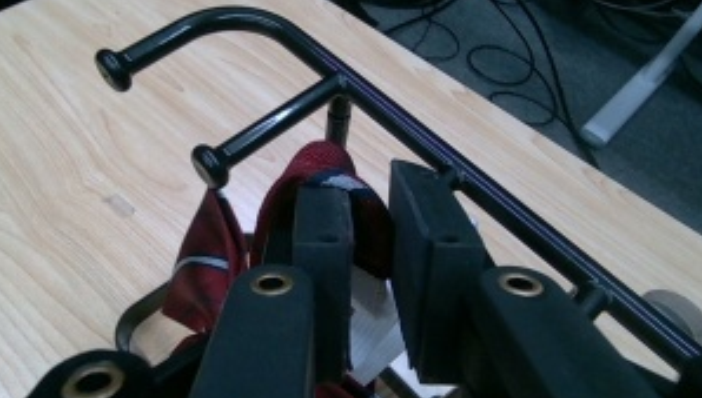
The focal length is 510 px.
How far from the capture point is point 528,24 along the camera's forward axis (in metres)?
1.571

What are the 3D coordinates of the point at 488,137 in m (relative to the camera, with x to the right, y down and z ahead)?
(0.108, -0.048, 0.408)

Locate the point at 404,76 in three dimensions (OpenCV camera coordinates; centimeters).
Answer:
(4.4, -10.4, 43.3)

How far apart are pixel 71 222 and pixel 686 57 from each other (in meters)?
1.805

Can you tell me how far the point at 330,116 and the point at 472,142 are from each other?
258mm

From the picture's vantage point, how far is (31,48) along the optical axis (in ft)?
1.287

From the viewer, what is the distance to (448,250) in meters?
0.079

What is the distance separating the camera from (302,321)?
0.066m

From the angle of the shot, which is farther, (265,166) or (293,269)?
(265,166)

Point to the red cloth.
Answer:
(210,250)

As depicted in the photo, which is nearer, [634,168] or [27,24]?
[27,24]

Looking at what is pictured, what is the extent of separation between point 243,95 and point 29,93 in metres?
0.159

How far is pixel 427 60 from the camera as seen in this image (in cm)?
141.8

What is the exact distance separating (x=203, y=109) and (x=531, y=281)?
346 mm

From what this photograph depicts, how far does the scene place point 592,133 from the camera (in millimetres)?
1311

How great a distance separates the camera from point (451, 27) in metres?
1.509

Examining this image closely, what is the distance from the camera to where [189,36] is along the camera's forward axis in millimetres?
157

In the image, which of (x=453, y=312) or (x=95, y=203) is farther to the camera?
(x=95, y=203)
